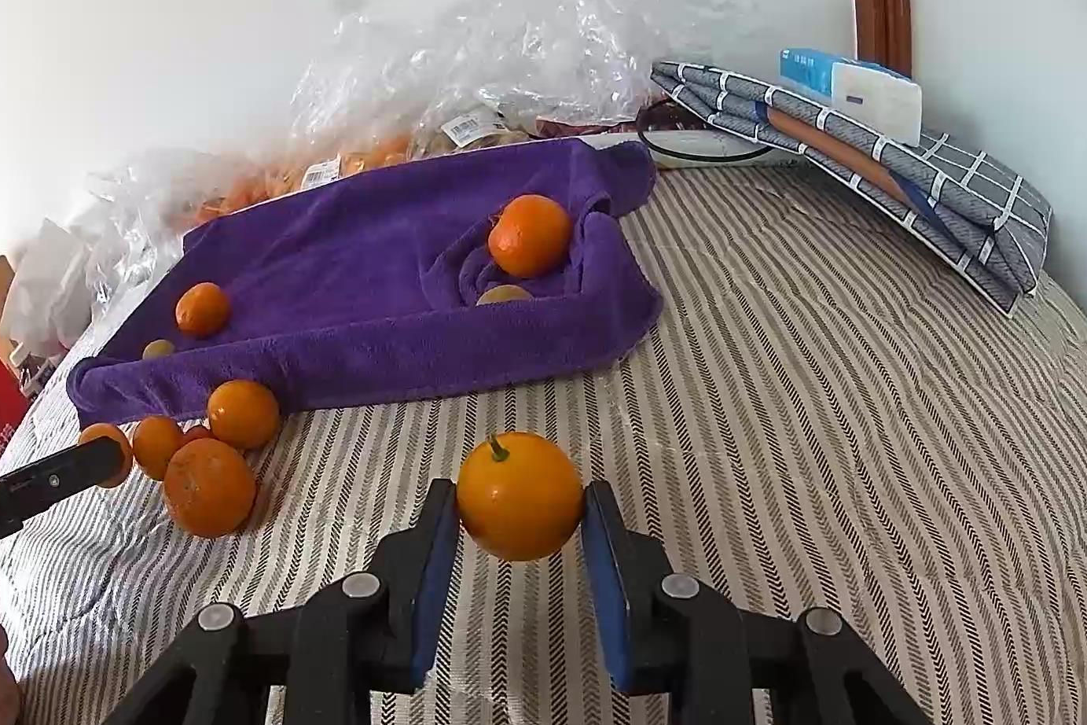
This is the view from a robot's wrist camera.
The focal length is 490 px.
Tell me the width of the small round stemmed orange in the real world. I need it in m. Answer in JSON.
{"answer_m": 0.030}
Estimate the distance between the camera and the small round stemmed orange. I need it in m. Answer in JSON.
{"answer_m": 0.104}
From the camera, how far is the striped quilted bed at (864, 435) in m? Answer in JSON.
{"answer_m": 0.145}
